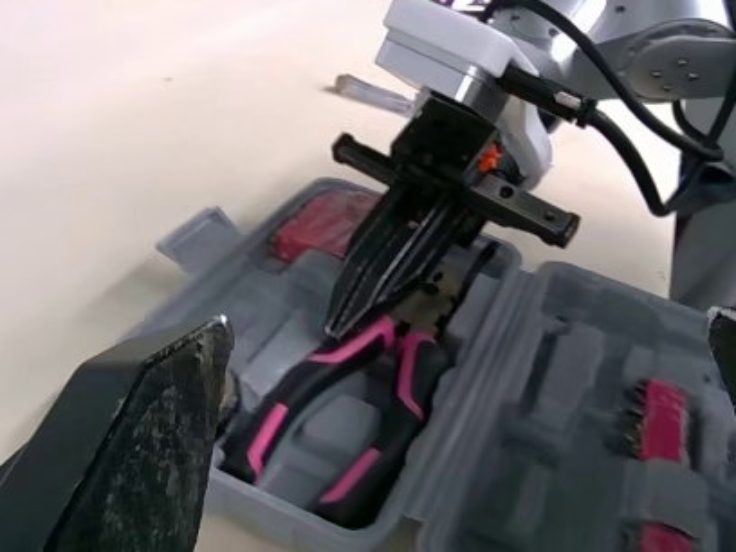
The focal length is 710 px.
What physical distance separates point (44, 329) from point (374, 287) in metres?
0.13

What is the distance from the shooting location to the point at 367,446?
24.8 cm

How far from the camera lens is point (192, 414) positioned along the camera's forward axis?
9.0 centimetres

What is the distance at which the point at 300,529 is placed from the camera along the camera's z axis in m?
0.22

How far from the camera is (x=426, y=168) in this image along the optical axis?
296 mm

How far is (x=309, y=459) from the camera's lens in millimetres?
239

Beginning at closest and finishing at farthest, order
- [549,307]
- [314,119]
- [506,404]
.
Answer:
[506,404] < [549,307] < [314,119]

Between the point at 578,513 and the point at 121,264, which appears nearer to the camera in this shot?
the point at 578,513

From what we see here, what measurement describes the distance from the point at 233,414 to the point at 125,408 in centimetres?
18.5

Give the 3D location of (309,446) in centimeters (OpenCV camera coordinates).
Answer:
(-1.9, 5.8, 24.4)

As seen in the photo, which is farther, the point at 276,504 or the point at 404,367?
the point at 404,367

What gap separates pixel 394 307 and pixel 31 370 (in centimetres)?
14.0

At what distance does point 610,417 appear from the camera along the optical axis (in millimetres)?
273

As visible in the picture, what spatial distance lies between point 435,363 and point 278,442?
6.9cm

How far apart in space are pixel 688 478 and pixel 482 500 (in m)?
0.07

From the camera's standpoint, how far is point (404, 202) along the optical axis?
0.31 meters

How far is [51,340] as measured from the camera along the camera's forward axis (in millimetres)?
280

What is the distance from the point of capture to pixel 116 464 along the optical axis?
6.7cm

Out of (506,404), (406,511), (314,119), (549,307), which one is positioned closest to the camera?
(406,511)

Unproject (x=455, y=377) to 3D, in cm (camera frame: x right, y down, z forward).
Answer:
(3.4, 3.9, 27.2)

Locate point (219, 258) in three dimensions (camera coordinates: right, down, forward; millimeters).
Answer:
(-63, -7, 311)

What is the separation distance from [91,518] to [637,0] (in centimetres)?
31.8

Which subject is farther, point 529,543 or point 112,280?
point 112,280
